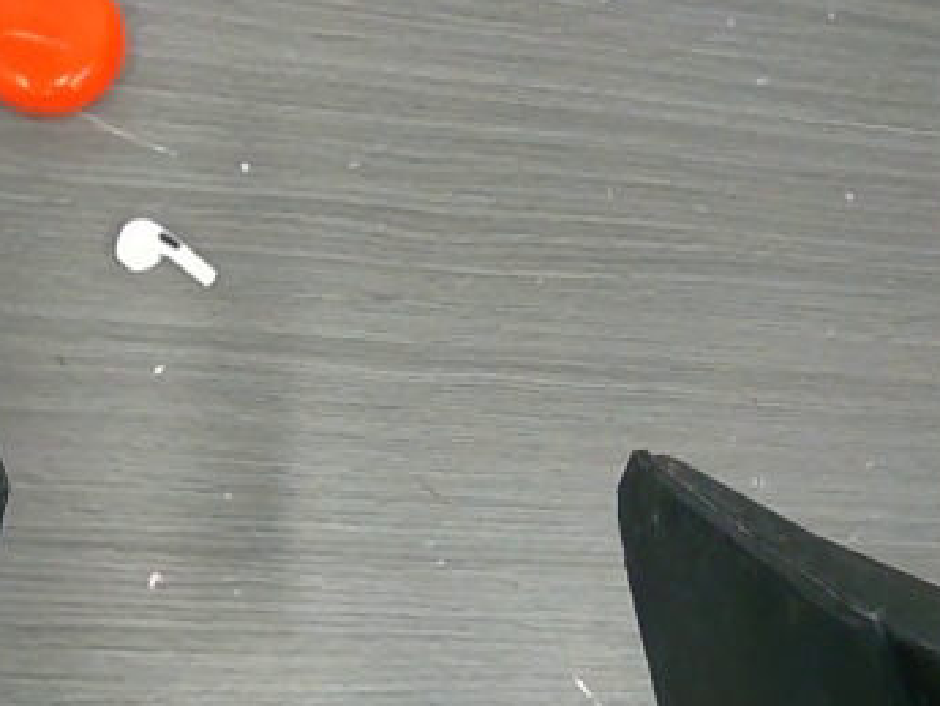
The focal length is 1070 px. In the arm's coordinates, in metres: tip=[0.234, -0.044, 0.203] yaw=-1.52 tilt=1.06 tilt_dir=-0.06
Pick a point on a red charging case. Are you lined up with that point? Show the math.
Red charging case: pixel (44, 31)
Where the gripper would land if it went straight down: (199, 499)
Gap right in the picture ≈ -0.053 m
Gap up in the picture ≈ 0.140 m
Picture right, in the arm's axes = (cos(yaw), sin(yaw)) = (cos(-1.52), sin(-1.52)) = (0.051, -0.999)
Picture up, in the arm's axes = (-sin(yaw), cos(yaw)) = (0.999, 0.051)
Move = gap right × picture right + gap up × picture up = -0.053 × (0.051, -0.999) + 0.140 × (0.999, 0.051) = (0.137, 0.060) m
Goal = tip + move = (0.234, -0.044) + (0.137, 0.060) = (0.371, 0.016) m
Length of the move = √(0.137² + 0.060²) = 0.150 m
Lined up (within 0.02 m)? 0.150 ≥ 0.02, so no
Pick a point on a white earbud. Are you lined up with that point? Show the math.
White earbud: pixel (164, 252)
Where the gripper would land if it went straight down: (199, 499)
Gap right in the picture ≈ -0.013 m
Gap up in the picture ≈ 0.076 m
Picture right, in the arm's axes = (cos(yaw), sin(yaw)) = (cos(-1.52), sin(-1.52)) = (0.051, -0.999)
Picture up, in the arm's axes = (-sin(yaw), cos(yaw)) = (0.999, 0.051)
Move = gap right × picture right + gap up × picture up = -0.013 × (0.051, -0.999) + 0.076 × (0.999, 0.051) = (0.075, 0.017) m
Goal = tip + move = (0.234, -0.044) + (0.075, 0.017) = (0.309, -0.027) m
Length of the move = √(0.075² + 0.017²) = 0.077 m
Lined up (within 0.02 m)? 0.077 ≥ 0.02, so no
